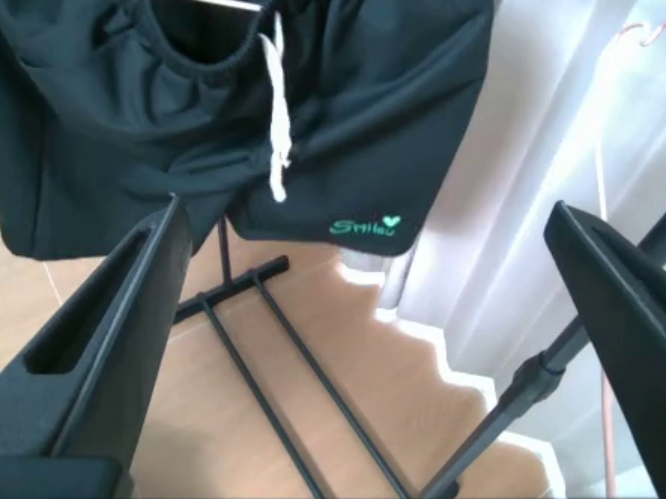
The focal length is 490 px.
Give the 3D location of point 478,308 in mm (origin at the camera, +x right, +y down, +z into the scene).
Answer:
(347, 142, 1150)

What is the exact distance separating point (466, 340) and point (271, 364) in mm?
527

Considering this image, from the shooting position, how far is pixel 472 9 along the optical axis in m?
0.46

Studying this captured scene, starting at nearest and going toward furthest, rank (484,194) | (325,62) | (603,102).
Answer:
(325,62) → (603,102) → (484,194)

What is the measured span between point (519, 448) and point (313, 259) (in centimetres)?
79.9

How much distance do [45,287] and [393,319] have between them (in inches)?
38.46

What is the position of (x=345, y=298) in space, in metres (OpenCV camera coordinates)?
(0.037, 0.150, 1.491)

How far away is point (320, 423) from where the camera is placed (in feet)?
4.07

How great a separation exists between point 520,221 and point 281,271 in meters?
0.81

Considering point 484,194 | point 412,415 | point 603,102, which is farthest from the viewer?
point 412,415

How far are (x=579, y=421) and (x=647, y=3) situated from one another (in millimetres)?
878

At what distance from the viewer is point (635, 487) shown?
0.98 metres

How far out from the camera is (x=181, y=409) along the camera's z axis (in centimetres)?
123.7

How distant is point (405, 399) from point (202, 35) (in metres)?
1.08

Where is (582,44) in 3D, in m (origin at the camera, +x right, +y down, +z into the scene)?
(0.370, -0.305, 0.705)

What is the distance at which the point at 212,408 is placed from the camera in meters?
1.25

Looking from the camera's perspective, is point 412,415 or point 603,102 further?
point 412,415

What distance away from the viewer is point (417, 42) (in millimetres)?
482

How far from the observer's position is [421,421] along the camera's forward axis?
4.124 feet

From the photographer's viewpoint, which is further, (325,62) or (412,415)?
(412,415)

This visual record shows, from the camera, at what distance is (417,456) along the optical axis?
1201 millimetres

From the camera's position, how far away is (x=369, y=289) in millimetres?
1519

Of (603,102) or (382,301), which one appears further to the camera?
(382,301)
